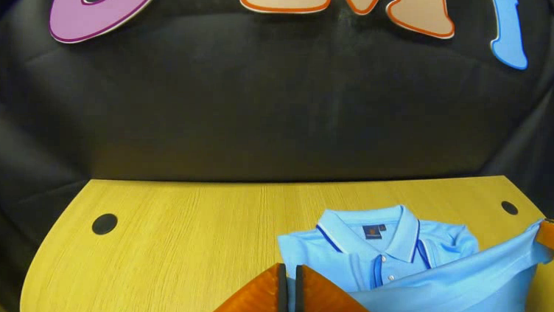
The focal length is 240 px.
> Tell me the distance from the camera to the wooden table at (x=170, y=257). Give it in metres.
Around 0.271m.
> Find the distance between the wooden table at (x=170, y=257) and the surface at (x=431, y=161). Give it in metres.
Around 0.501m.
> Tell me the distance from the camera to the surface at (x=440, y=151). Give it in metres.
Around 0.389m.
> Depth ordering question: the surface at (x=314, y=0) in front of the surface at (x=431, y=161) relative to the camera?
Yes.
